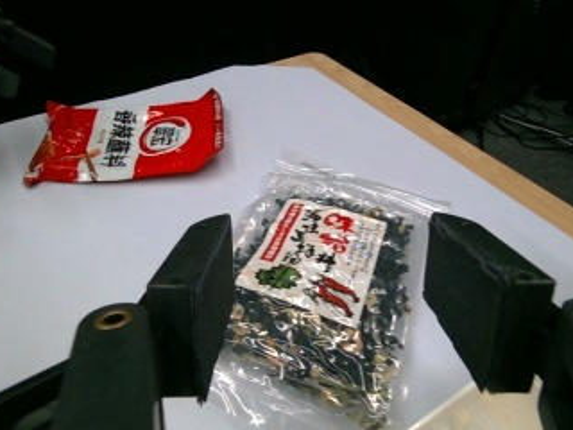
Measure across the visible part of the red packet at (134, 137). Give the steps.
True size ≈ 20.2 cm
Edges: (41, 145), (223, 131)
Size in pixels = √((223 − 41)² + (145 − 131)²) = 183 px
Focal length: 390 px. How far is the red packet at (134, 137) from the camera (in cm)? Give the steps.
Depth = focal length × true size ÷ size in pixels = 390 × 20.2 ÷ 183 = 43.0 cm
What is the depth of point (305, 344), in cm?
27.8
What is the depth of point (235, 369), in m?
0.271
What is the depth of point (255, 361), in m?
0.273
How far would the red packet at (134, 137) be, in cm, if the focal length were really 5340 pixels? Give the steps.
Depth = focal length × true size ÷ size in pixels = 5340 × 20.2 ÷ 183 = 589.4 cm
